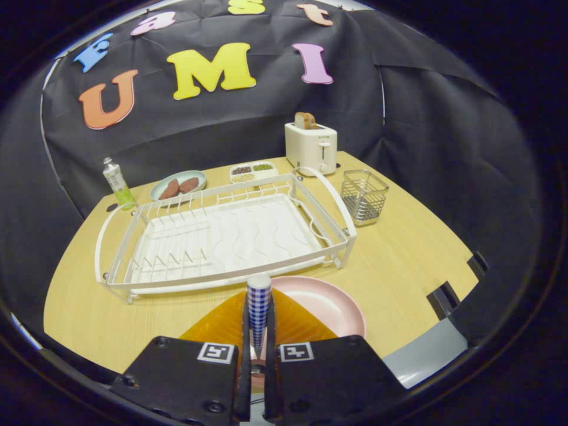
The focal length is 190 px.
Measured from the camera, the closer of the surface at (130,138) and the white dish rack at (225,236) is the white dish rack at (225,236).
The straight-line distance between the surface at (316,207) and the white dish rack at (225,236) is 18.4 centimeters.
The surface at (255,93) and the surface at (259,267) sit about 75.2 centimeters from each other.
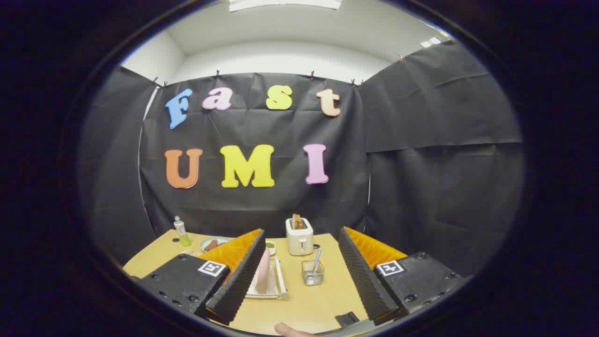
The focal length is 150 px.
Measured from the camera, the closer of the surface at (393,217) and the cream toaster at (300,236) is the cream toaster at (300,236).
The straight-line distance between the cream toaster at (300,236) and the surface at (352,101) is 124.2 centimeters.
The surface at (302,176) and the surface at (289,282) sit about 72.6 centimeters from each other.
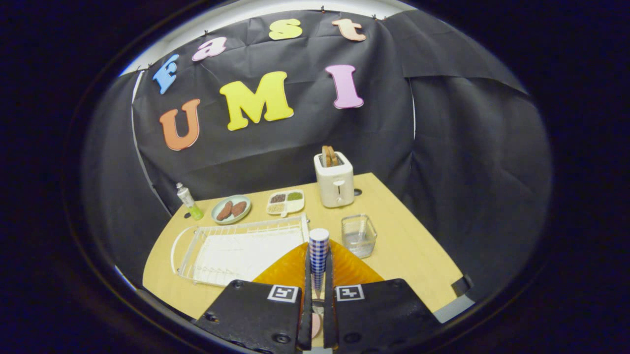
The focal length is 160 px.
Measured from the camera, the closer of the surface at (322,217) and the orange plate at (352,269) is the orange plate at (352,269).
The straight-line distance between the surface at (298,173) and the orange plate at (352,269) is 74.7 centimeters.
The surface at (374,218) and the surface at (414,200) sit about 66.8 centimeters from each other.
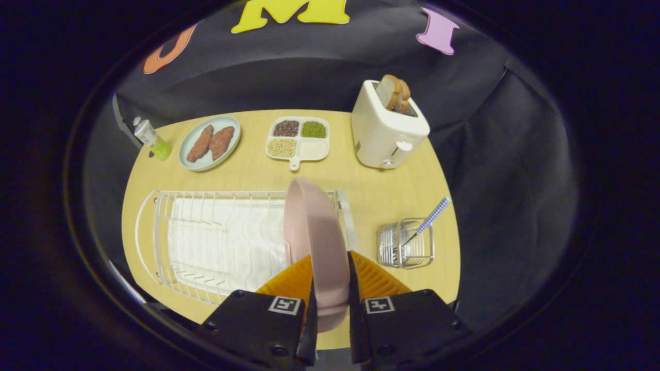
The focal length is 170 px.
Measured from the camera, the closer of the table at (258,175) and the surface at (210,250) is the surface at (210,250).
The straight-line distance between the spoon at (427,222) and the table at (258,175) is 36.4 centimeters.
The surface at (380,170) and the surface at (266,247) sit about 33.6 centimeters from each other.
